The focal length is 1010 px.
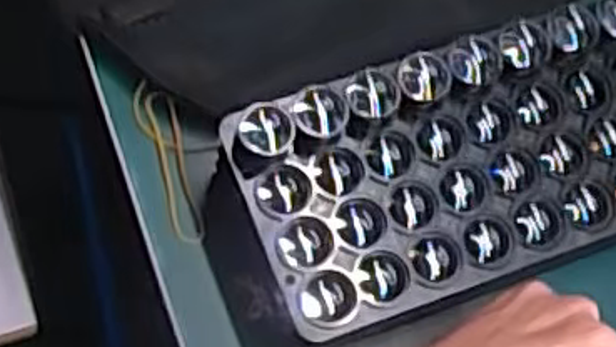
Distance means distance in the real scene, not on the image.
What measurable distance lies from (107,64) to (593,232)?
0.231 m

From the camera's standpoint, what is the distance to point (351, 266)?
40.9 cm

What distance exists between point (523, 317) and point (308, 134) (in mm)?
112

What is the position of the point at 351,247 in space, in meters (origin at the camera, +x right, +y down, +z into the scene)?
(0.017, 0.030, 0.408)

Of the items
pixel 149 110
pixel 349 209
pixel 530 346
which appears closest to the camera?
pixel 530 346

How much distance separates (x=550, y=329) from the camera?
36.3 centimetres

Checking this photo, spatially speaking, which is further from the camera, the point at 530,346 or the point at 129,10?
the point at 129,10

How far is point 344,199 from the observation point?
416mm

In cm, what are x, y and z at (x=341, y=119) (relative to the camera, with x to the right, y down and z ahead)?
(1.4, -2.2, 41.9)

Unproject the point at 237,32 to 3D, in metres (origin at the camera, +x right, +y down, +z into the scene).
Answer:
(-0.034, -0.068, 0.491)

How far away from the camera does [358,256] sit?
409 mm

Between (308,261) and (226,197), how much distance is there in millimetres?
71

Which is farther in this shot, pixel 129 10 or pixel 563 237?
pixel 129 10

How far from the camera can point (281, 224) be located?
1.341 ft

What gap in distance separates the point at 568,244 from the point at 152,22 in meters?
0.215

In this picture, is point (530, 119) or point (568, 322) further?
point (530, 119)

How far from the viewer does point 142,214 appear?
0.465m

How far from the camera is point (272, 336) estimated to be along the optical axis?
44.4 cm

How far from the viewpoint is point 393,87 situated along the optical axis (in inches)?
16.61

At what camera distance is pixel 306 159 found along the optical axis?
0.422 m

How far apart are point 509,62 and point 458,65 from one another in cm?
2.5

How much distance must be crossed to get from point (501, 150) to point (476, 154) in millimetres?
12

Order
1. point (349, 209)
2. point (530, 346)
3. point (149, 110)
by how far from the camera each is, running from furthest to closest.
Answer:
point (149, 110) > point (349, 209) > point (530, 346)
